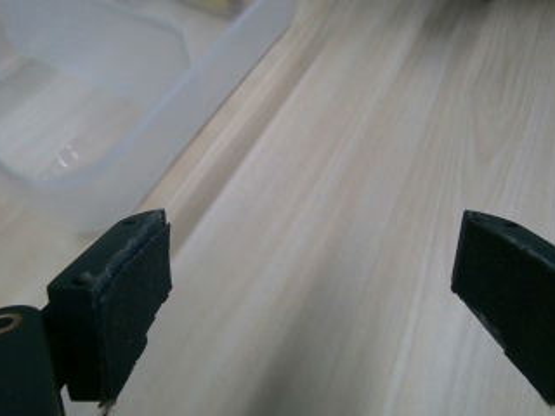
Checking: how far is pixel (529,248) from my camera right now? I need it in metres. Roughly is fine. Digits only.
0.07
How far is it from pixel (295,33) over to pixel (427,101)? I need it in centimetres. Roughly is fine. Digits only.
10
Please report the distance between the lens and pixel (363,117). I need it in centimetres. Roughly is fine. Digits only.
23
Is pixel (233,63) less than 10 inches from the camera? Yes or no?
yes
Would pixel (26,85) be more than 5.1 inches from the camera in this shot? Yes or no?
yes
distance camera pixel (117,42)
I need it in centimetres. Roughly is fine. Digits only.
18
